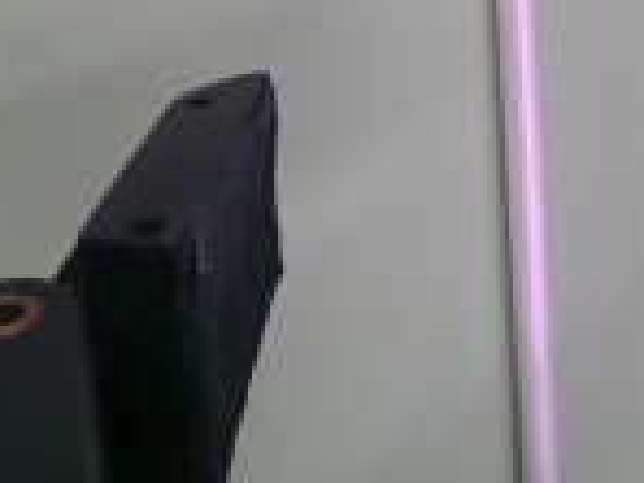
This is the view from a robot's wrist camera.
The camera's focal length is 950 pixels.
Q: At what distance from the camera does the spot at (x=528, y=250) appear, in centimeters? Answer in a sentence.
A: The spot at (x=528, y=250) has a depth from the camera of 18.4 cm.
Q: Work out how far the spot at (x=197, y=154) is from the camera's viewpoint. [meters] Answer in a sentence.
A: The camera sees the spot at (x=197, y=154) at a depth of 0.088 m.
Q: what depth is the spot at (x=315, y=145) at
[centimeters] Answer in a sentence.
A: The range from the camera to the spot at (x=315, y=145) is 17.1 cm.
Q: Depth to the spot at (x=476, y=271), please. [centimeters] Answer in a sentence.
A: The camera sees the spot at (x=476, y=271) at a depth of 17.9 cm.
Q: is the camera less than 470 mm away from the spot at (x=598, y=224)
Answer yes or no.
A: yes
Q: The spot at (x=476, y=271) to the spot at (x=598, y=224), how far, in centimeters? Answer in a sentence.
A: The estimated distance from the spot at (x=598, y=224) to the spot at (x=476, y=271) is 3.4 cm.
